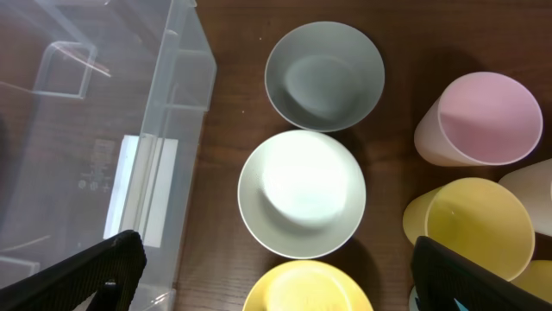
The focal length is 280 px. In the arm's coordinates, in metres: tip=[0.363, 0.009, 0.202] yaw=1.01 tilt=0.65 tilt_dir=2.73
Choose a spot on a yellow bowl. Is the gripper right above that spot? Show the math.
Yellow bowl: pixel (305, 285)
Where the gripper would land: (296, 229)
Gap right in the image ≈ 0.008 m
Gap up in the image ≈ -0.056 m
Image right, in the arm's axes = (cos(yaw), sin(yaw)) = (cos(1.01), sin(1.01)) = (0.532, 0.847)
Image up, in the arm's axes = (-sin(yaw), cos(yaw)) = (-0.847, 0.532)
Move = gap right × image right + gap up × image up = 0.008 × (0.532, 0.847) + (-0.056) × (-0.847, 0.532) = (0.052, -0.023) m
Goal = tip + move = (0.363, 0.009) + (0.052, -0.023) = (0.415, -0.014) m
Length of the move = √(0.052² + (-0.023)²) = 0.057 m
Lined up (within 0.02 m)? 0.057 ≥ 0.02, so no
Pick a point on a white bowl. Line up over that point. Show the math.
White bowl: pixel (302, 186)
Where the gripper would land: (296, 229)
Gap right in the image ≈ 0.006 m
Gap up in the image ≈ 0.045 m
Image right, in the arm's axes = (cos(yaw), sin(yaw)) = (cos(1.01), sin(1.01)) = (0.532, 0.847)
Image up, in the arm's axes = (-sin(yaw), cos(yaw)) = (-0.847, 0.532)
Move = gap right × image right + gap up × image up = 0.006 × (0.532, 0.847) + 0.045 × (-0.847, 0.532) = (-0.035, 0.029) m
Goal = tip + move = (0.363, 0.009) + (-0.035, 0.029) = (0.328, 0.038) m
Length of the move = √((-0.035)² + 0.029²) = 0.045 m
Already lined up (within 0.02 m)? 0.045 ≥ 0.02, so no
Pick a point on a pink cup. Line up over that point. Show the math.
Pink cup: pixel (479, 126)
Where the gripper would land: (296, 229)
Gap right in the image ≈ 0.182 m
Gap up in the image ≈ 0.099 m
Image right, in the arm's axes = (cos(yaw), sin(yaw)) = (cos(1.01), sin(1.01)) = (0.532, 0.847)
Image up, in the arm's axes = (-sin(yaw), cos(yaw)) = (-0.847, 0.532)
Move = gap right × image right + gap up × image up = 0.182 × (0.532, 0.847) + 0.099 × (-0.847, 0.532) = (0.013, 0.207) m
Goal = tip + move = (0.363, 0.009) + (0.013, 0.207) = (0.376, 0.216) m
Length of the move = √(0.013² + 0.207²) = 0.207 m
Already lined up (within 0.02 m)? 0.207 ≥ 0.02, so no
